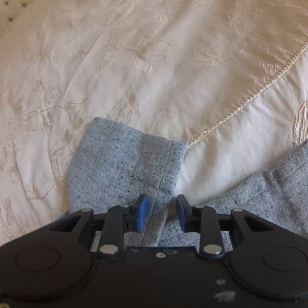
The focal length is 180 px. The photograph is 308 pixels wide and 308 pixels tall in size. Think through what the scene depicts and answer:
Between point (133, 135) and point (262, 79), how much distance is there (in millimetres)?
152

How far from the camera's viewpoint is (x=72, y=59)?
284 mm

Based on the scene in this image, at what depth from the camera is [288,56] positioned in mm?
131

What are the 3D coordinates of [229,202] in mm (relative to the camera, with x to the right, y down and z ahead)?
(66, 43, 141)

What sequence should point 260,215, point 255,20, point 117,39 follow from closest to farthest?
point 260,215 < point 255,20 < point 117,39

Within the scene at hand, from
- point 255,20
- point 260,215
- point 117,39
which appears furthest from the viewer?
point 117,39

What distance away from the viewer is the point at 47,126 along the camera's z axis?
258 millimetres

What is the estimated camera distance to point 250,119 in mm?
151

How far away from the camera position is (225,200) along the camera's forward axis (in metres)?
0.142

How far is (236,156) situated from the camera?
0.149 meters

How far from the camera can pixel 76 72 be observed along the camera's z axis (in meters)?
0.264

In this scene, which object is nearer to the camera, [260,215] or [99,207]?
[260,215]

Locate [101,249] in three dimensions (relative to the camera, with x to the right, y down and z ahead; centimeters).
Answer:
(-2.0, 3.4, 5.6)

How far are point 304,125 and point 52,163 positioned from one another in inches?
12.82

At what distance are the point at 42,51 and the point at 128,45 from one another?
0.333 metres

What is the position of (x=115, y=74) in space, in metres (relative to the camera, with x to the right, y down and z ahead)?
(-0.055, -0.113, 0.228)

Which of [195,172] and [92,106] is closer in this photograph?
[195,172]

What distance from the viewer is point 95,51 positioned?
0.262 meters

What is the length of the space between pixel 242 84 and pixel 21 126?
1.326 ft

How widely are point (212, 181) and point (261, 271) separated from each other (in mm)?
117

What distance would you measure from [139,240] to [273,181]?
0.133 m

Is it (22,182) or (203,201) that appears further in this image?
(22,182)

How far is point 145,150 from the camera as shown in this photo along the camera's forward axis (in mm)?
169
